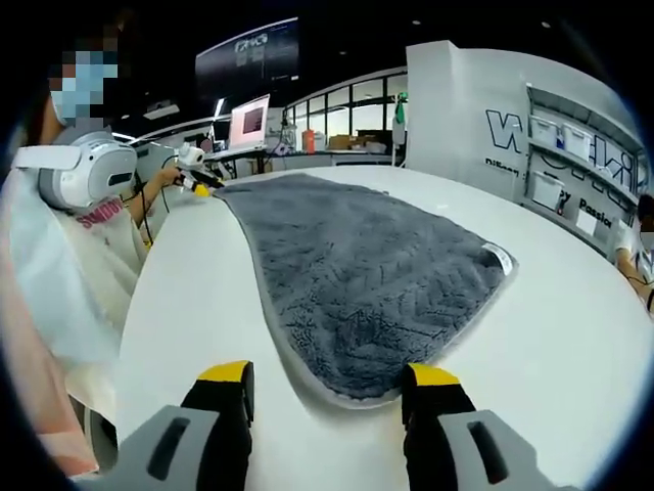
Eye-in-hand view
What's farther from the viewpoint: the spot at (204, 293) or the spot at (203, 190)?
the spot at (203, 190)
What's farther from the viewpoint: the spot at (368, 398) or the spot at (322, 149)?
the spot at (322, 149)
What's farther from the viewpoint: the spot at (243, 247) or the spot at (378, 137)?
the spot at (378, 137)
